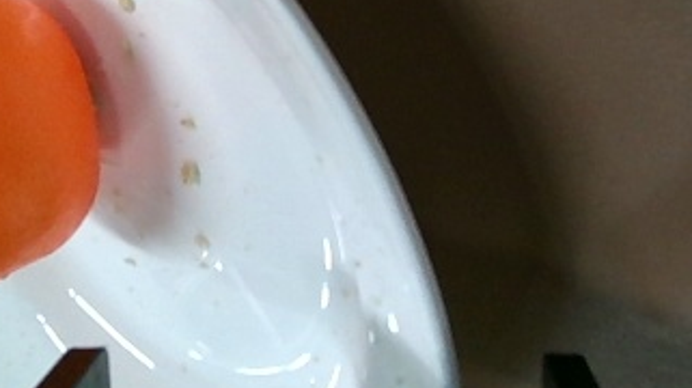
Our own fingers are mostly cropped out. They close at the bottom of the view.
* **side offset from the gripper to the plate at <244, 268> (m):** 0.022 to the left
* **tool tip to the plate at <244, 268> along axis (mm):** 32
